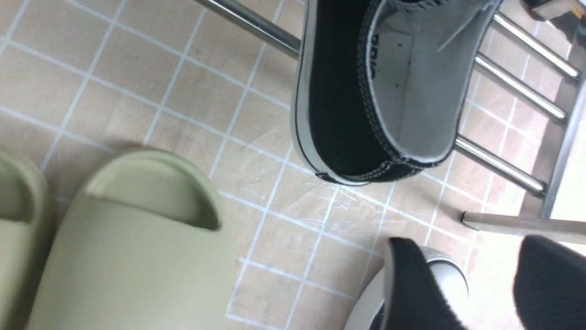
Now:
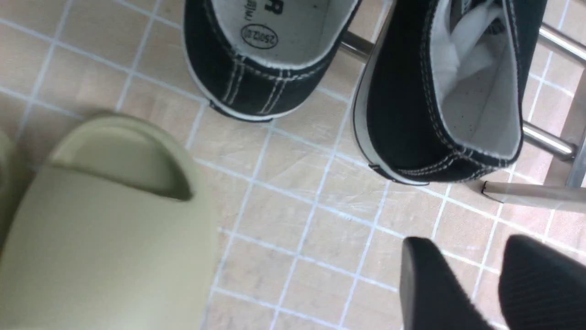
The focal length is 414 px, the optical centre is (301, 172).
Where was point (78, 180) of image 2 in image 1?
[122, 212]
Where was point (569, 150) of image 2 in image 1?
[539, 186]
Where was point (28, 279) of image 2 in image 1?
[79, 309]
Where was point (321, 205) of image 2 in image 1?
[327, 233]
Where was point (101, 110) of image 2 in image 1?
[130, 143]
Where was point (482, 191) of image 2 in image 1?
[462, 220]
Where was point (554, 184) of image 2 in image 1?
[526, 216]
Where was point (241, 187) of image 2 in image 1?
[255, 217]
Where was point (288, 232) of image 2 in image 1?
[297, 258]
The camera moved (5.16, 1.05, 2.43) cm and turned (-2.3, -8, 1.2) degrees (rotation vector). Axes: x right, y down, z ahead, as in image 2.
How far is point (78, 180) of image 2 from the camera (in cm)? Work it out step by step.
In image 1: (122, 212)
Lens distortion: small
Without the rotation = (122, 212) rotated by (2.3, 8, -1.2) degrees = (188, 197)
Disparity in x = 188 - 78 = 110 px
Pixels from centre = 188 - 301 = -113 px
Depth = (focal length · move right - pixels from centre · move ahead) / disparity = (414 · 5.16 - (-113) · 2.43) / 110 = (2136.24 - (-274.59)) / 110 = 2410.83 / 110 = 21.9 cm
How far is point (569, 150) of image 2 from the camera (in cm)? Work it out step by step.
In image 1: (539, 186)
Lens distortion: small
Without the rotation = (539, 186) rotated by (2.3, 8, -1.2) degrees = (623, 164)
Disparity in x = 623 - 569 = 54 px
Pixels from centre = 623 - 301 = 322 px
Depth = (focal length · move right - pixels from centre · move ahead) / disparity = (414 · 5.16 - 322 · 2.43) / 54 = (2136.24 - 782.46) / 54 = 1353.78 / 54 = 25.1 cm
